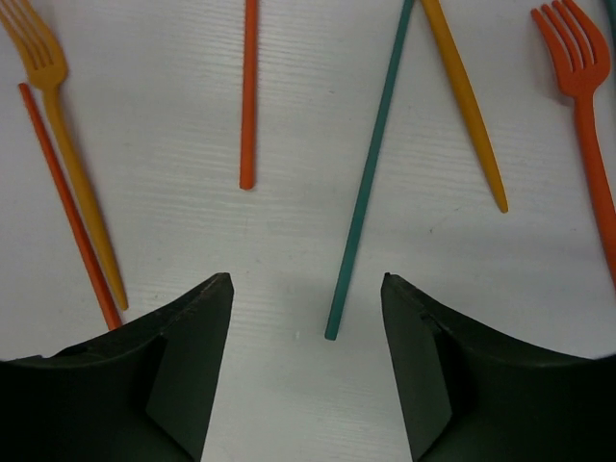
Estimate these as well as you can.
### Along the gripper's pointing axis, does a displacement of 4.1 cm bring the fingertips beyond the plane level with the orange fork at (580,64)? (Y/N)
N

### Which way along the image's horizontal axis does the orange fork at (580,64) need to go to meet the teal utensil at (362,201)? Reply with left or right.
left

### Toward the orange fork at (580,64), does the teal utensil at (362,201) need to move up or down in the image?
up

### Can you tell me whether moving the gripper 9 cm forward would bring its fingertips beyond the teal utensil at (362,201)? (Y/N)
Y

